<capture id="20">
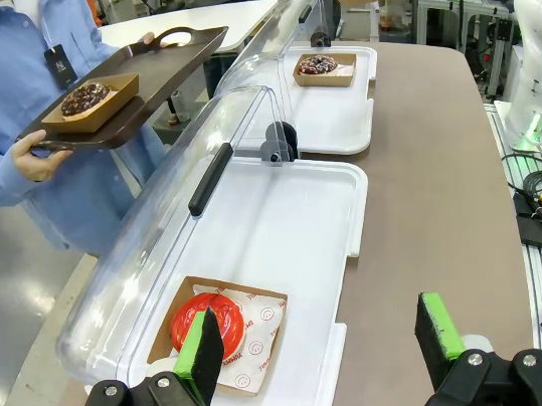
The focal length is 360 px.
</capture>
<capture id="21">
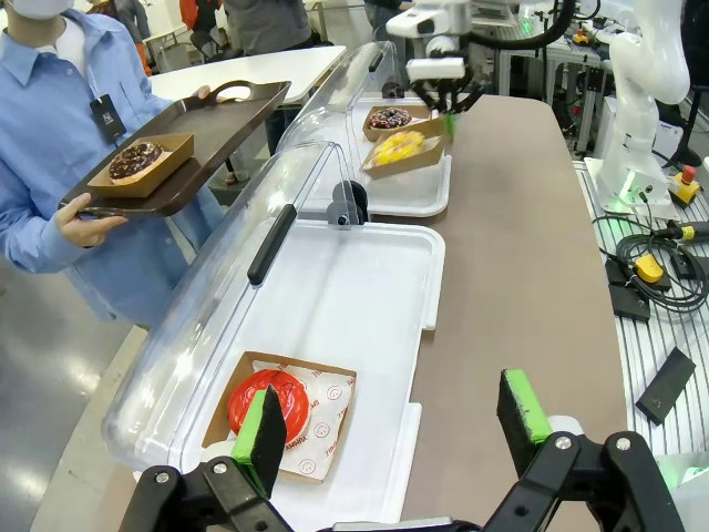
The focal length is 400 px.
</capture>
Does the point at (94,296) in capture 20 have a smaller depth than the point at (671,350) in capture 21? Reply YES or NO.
YES
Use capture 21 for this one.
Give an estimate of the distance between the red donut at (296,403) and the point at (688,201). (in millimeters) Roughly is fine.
1046
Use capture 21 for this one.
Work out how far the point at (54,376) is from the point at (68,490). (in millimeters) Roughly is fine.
610
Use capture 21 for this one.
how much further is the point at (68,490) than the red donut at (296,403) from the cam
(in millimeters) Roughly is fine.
725
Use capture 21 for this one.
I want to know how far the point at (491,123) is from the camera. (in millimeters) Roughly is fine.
846
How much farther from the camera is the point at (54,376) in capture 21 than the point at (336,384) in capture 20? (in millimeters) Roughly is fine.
1142
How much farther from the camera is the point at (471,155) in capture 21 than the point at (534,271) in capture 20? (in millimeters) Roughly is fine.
188
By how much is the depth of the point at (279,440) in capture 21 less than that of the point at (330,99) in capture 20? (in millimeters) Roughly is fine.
628
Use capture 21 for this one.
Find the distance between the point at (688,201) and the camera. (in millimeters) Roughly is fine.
770
